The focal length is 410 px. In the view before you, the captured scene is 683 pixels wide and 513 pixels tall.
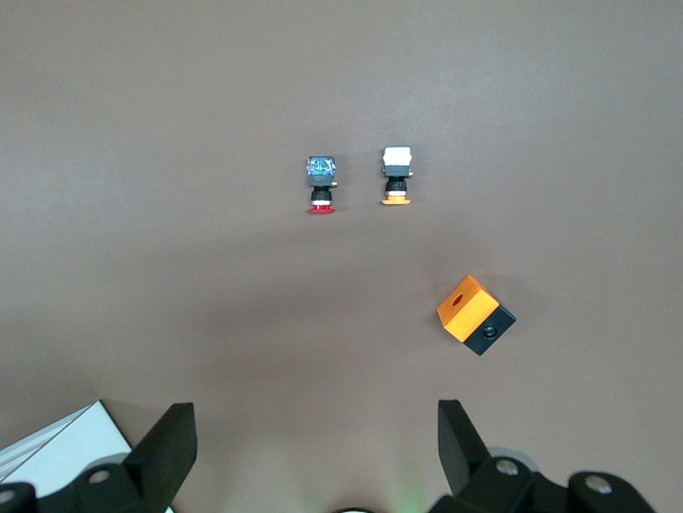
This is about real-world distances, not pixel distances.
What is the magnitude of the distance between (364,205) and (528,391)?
1.270 feet

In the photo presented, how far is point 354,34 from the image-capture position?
54.3 cm

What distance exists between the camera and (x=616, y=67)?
0.528 metres

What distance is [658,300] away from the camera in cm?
59.1

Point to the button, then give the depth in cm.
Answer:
(320, 184), 56.6 cm

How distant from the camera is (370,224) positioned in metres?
0.601

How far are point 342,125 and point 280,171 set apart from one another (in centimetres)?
10.9

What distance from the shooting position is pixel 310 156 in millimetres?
583

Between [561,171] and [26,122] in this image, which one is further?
[26,122]

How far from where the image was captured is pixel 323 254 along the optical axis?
0.617m

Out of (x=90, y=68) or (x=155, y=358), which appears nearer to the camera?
(x=90, y=68)

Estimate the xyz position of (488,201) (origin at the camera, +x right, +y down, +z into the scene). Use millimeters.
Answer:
(202, -80, 579)

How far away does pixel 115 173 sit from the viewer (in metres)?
0.613

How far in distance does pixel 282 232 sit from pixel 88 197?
304mm

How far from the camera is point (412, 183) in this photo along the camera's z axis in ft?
1.909

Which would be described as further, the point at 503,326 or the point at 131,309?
the point at 131,309

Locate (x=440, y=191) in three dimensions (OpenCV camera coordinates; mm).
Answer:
(135, -93, 582)

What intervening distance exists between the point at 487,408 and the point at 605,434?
0.190 m
